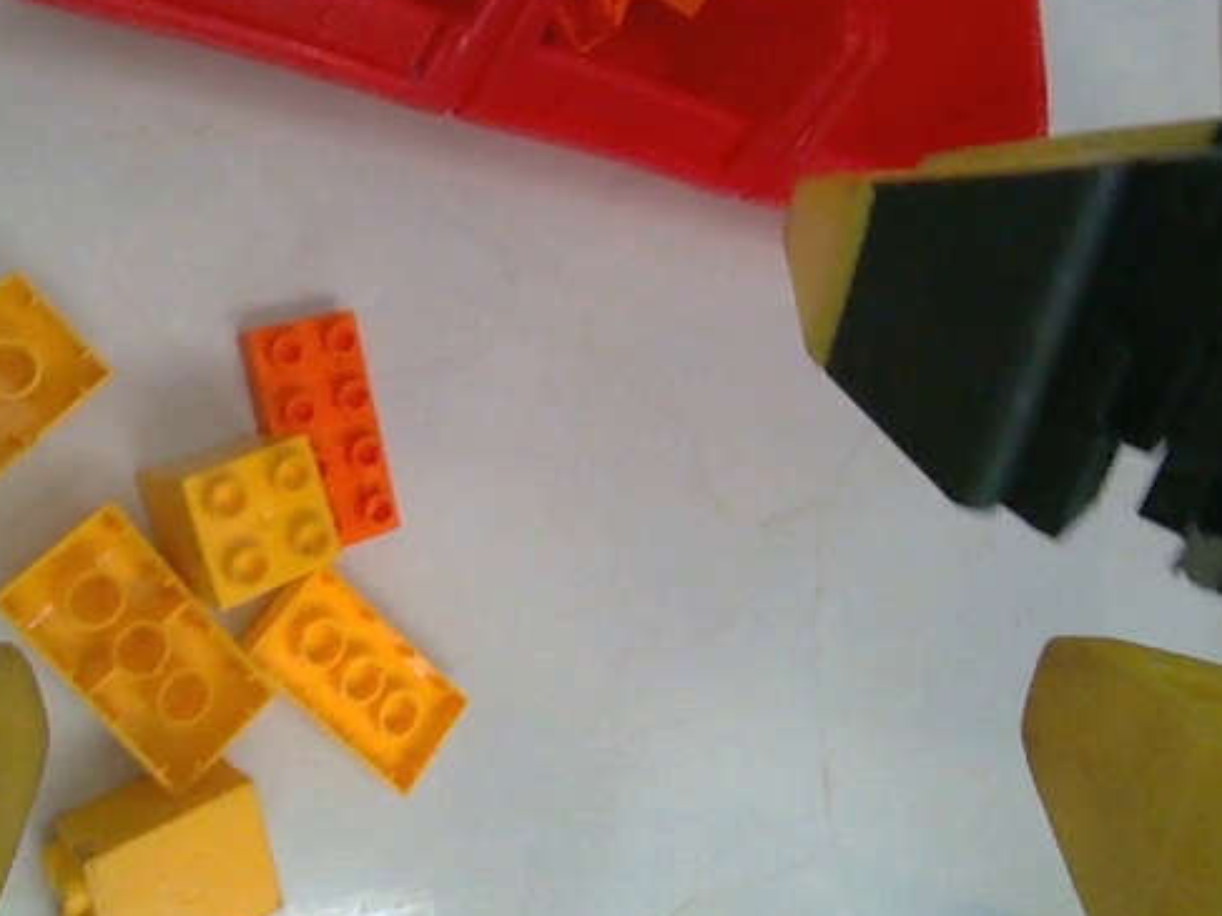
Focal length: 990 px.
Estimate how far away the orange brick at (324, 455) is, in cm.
26.8
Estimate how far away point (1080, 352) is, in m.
0.148
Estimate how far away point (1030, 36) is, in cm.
38.7
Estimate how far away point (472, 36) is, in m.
0.262
